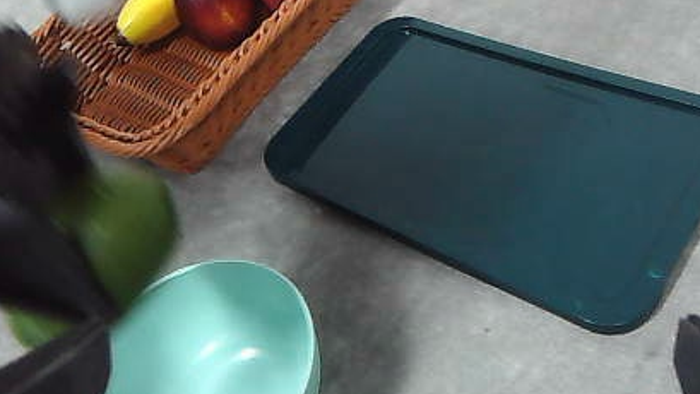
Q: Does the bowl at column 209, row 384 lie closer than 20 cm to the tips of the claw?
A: no
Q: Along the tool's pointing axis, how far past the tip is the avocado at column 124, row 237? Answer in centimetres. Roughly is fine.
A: 16 cm.
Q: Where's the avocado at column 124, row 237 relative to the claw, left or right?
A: I'd say left.
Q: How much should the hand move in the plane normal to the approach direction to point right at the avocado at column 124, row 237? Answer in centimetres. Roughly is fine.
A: It's 10 cm left and 6 cm down in the gripper's frame.
